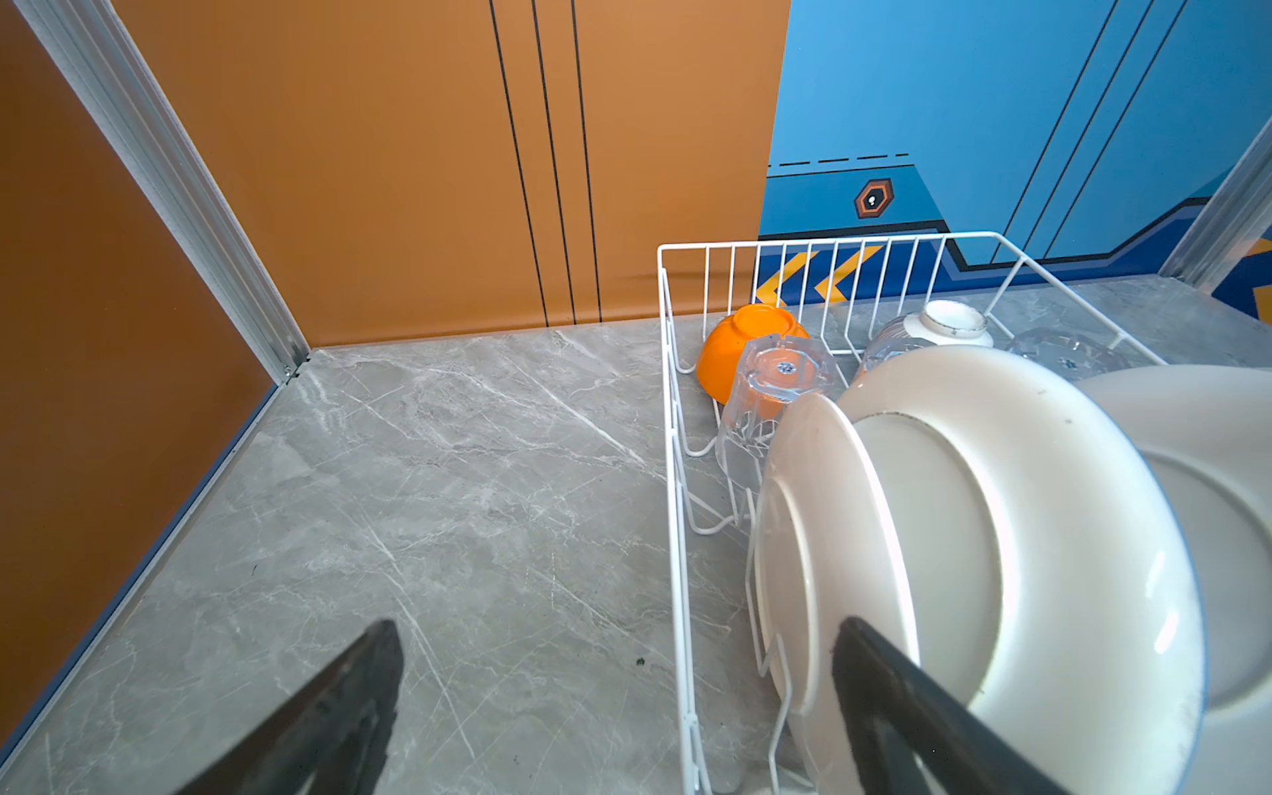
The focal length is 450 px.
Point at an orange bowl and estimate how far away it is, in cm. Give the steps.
Pixel: (757, 321)
Edge pixels: (699, 380), (787, 311)
Apparent size = sqrt((787 - 699)^2 + (380 - 311)^2) = 112 px
Physical size ≈ 10.1 cm
Distance from the camera = focal length * physical size / apparent size = 450 * 10.1 / 112 = 40.6 cm
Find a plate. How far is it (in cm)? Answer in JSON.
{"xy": [1093, 680], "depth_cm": 13.2}
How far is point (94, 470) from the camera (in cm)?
36.5
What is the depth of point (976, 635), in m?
0.158
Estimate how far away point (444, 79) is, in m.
0.432
